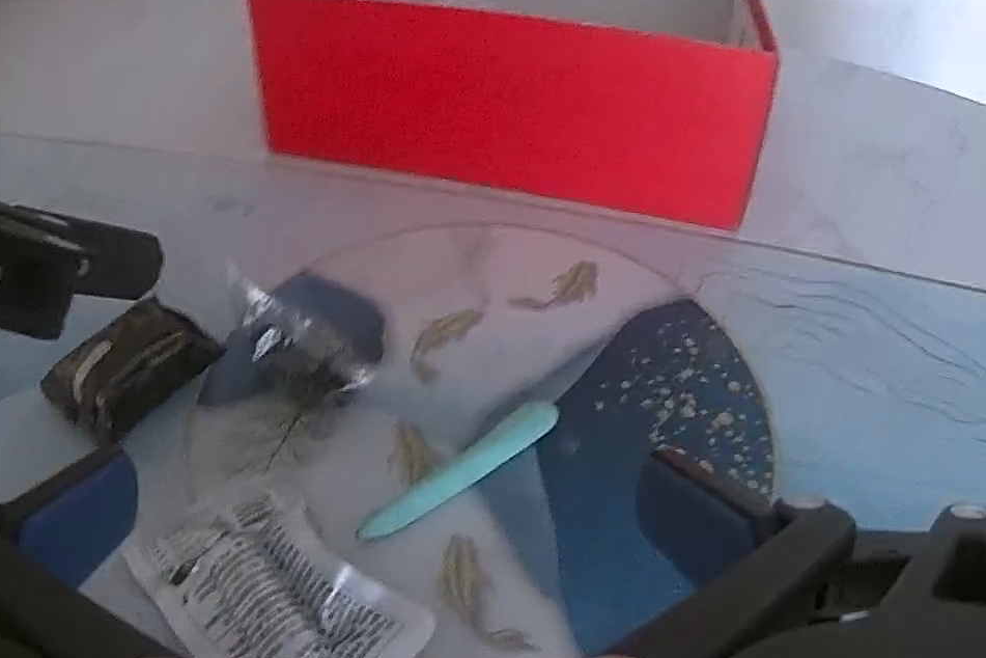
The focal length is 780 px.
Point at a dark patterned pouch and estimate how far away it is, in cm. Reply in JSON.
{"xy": [129, 366], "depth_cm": 29.8}
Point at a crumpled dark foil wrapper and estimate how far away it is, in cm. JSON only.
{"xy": [294, 346], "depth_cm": 29.5}
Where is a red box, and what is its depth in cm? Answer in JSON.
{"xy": [512, 107], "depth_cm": 39.3}
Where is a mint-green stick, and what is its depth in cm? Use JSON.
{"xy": [460, 486], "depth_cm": 28.5}
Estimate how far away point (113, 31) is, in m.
0.64
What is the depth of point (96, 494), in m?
0.10
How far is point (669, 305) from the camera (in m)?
0.36
